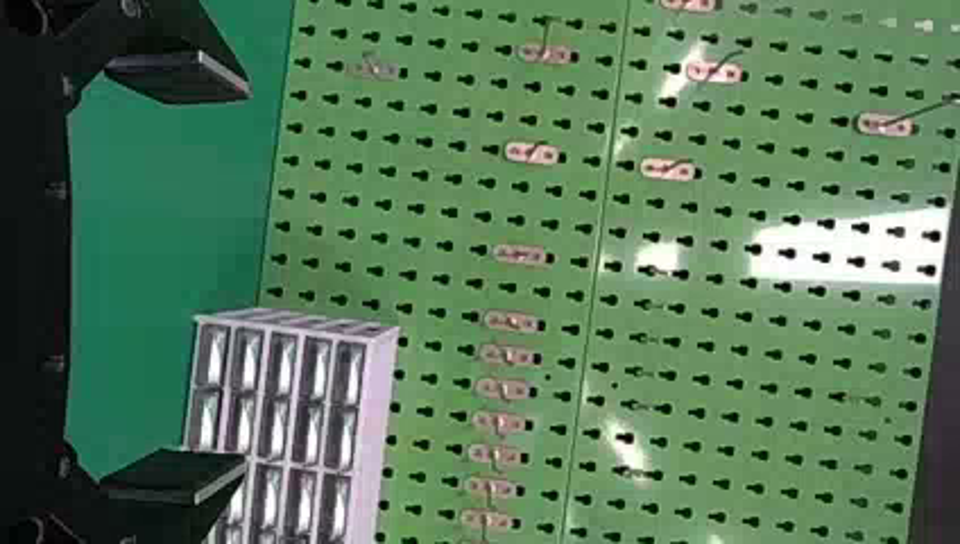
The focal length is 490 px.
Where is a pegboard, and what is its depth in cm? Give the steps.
Position in the image: (850, 243)
Edge pixels: (263, 272), (938, 272)
Size in pixels = 938 - 263 = 675 px
Real size: about 103.6 cm
Distance from the camera = focal length * real size / size in pixels = 490 * 103.6 / 675 = 75.2 cm
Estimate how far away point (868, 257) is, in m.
0.707
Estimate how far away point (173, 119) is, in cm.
51.1
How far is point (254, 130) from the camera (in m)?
0.676
